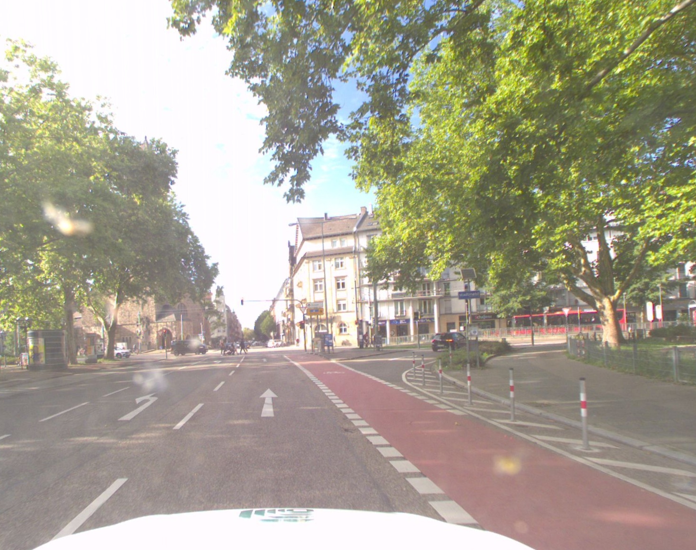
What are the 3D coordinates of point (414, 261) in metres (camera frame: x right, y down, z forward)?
(4.57, -0.89, 35.35)

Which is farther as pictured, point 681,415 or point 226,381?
point 226,381

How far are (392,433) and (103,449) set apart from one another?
438 cm

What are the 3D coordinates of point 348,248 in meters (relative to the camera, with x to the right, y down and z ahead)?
(-0.50, -4.28, 78.89)

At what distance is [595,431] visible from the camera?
735 centimetres

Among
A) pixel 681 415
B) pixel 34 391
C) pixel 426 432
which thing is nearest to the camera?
pixel 426 432

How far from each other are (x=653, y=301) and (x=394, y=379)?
179 ft

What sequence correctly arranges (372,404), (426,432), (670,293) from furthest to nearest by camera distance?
(670,293), (372,404), (426,432)

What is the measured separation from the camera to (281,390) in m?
13.1

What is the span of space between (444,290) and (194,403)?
71354mm

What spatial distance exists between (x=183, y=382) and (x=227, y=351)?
3053 centimetres

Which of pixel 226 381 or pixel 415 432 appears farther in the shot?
pixel 226 381

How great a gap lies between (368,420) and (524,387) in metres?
5.85

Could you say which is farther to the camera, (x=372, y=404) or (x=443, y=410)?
(x=372, y=404)

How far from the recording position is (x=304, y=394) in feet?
40.0

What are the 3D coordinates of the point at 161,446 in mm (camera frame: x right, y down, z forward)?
(-2673, 2389, 5982)

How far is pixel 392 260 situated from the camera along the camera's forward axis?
35.3 m

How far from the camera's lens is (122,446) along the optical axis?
236 inches

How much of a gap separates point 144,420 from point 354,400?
199 inches

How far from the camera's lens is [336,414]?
887cm

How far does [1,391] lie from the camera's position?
16.6 m

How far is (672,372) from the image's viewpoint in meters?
12.4

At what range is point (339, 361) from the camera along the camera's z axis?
27.1 metres
